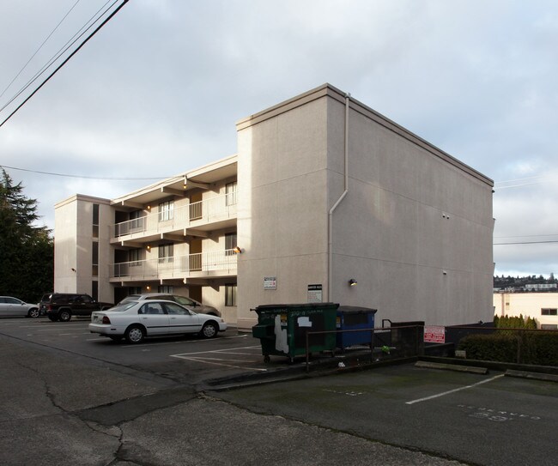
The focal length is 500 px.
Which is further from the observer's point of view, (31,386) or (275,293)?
(275,293)

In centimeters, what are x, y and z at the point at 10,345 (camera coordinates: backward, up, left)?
(-1630, -365, 872)

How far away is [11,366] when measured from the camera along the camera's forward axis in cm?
1223

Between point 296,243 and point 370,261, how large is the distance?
334 centimetres

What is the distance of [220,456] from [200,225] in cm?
2179

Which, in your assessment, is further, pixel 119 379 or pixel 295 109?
pixel 295 109

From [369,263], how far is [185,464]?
51.0ft

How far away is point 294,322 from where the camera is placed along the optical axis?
11.9 meters

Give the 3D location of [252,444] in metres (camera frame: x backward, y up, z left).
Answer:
(-6.27, -2.64, 0.33)

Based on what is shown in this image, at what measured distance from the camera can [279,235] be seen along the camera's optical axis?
20.0 metres

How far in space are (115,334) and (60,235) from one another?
24.2 meters

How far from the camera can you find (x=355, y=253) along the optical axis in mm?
19641

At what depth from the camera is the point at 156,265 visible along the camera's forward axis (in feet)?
107

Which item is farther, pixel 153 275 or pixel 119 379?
pixel 153 275

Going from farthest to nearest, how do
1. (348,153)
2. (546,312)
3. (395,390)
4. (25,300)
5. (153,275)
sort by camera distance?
(546,312) > (25,300) > (153,275) > (348,153) > (395,390)

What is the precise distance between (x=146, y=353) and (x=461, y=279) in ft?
62.6

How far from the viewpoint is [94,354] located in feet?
46.2

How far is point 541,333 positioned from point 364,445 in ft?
31.5

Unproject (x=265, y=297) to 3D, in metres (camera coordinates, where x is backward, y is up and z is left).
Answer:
(-20.39, -2.62, 0.54)

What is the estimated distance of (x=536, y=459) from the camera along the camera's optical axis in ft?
18.4

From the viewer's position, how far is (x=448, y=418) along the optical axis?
292 inches

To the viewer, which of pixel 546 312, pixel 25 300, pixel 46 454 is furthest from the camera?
pixel 546 312

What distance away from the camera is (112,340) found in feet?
57.7
